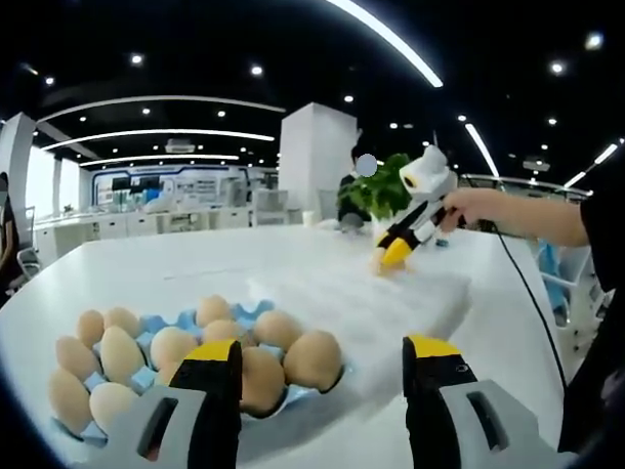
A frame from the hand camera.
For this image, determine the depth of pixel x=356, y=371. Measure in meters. 0.133 m
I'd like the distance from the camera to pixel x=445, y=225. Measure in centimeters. 33.0 cm
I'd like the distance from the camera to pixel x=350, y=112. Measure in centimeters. 369.8 cm
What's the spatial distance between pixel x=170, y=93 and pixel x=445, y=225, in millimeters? 4188 mm
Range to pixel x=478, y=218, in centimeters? 30.2 cm
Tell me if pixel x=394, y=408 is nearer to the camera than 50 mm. No
